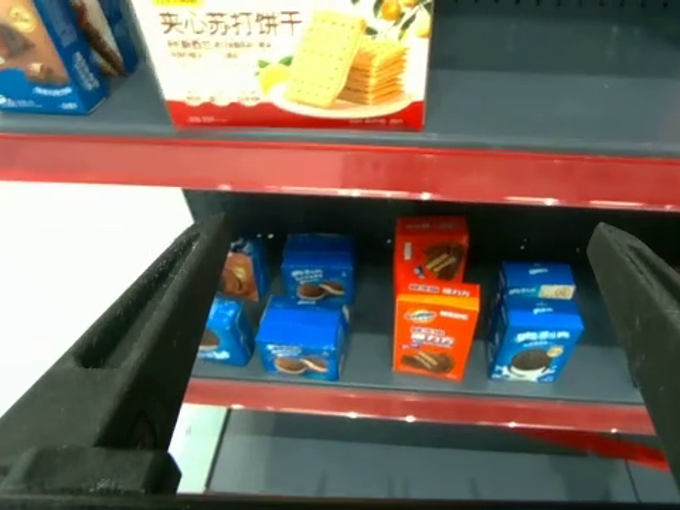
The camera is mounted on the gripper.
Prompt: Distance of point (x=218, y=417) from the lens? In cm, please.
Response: 103.5 cm

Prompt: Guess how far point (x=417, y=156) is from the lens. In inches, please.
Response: 13.7 in

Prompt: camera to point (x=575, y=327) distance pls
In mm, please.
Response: 564 mm

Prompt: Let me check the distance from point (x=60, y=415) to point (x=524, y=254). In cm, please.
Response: 81.9 cm

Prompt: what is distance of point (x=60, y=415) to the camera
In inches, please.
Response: 2.9 in

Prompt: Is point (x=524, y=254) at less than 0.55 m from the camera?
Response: Nope

